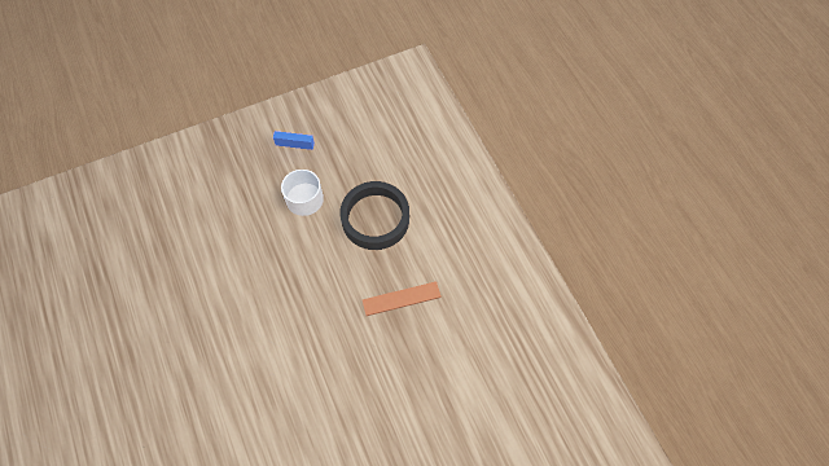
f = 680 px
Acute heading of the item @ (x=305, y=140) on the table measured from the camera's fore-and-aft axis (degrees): 82
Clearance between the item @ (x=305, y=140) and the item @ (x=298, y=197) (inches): 2.2
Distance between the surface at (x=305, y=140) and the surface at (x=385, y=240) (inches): 7.8
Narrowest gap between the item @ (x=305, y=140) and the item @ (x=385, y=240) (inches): 4.0
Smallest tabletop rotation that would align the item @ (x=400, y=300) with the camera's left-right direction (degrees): 15
